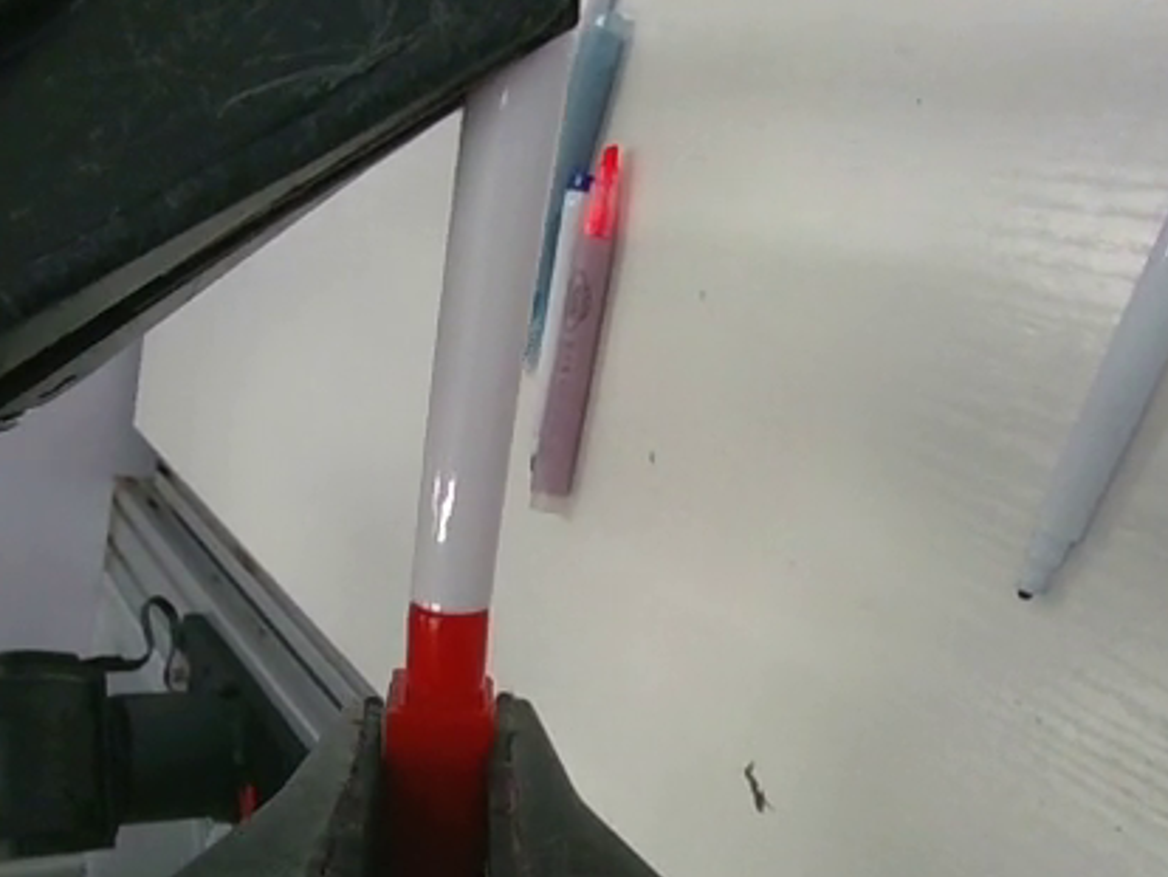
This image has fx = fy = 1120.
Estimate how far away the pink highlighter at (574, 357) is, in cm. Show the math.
Physical span ≈ 10.1 cm
Edges: (549, 494), (614, 148)
Apparent span = √((614 − 549)² + (494 − 148)²) = 352 px
Depth = focal length × physical span / apparent span = 1120 × 10.1 / 352 = 32.1 cm
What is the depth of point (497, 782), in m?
0.110
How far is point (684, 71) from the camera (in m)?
0.296
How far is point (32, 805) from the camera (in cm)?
45.9
